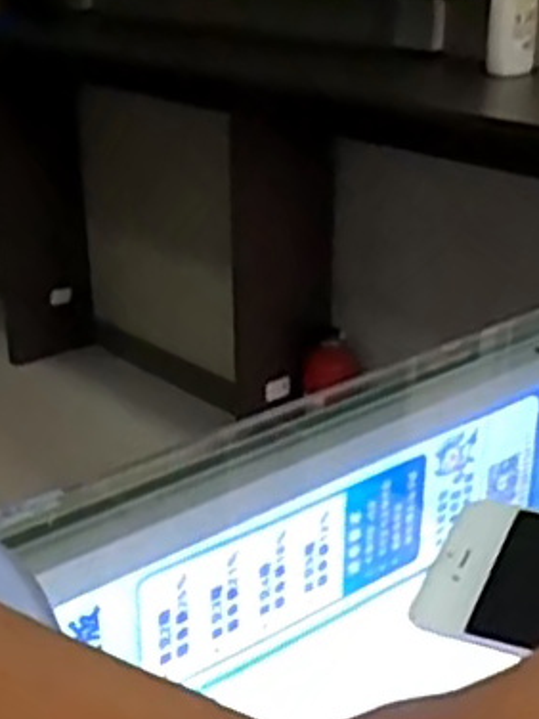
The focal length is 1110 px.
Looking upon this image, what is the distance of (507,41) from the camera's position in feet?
5.48

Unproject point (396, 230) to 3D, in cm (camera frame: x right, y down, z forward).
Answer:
(22.8, -22.9, 199.8)

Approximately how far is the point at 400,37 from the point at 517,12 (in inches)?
10.83

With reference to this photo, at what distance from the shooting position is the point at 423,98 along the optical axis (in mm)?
1944

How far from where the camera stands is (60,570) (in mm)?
340

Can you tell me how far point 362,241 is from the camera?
6.795 ft

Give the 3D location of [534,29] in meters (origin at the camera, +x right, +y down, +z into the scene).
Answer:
(0.395, -0.490, 1.681)

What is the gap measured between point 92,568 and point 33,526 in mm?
23

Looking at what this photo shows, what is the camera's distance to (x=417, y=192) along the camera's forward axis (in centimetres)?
194.0

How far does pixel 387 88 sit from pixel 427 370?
1619 mm

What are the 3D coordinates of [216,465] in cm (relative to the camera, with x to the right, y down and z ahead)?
(-1.9, 3.8, 39.4)

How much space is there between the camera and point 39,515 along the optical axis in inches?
13.92

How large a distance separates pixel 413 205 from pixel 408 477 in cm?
152.8

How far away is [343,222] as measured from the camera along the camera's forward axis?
2.12 meters

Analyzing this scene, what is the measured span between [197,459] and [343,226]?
1765 mm

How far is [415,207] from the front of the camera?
6.404 ft

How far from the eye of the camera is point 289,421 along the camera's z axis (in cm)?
41.8
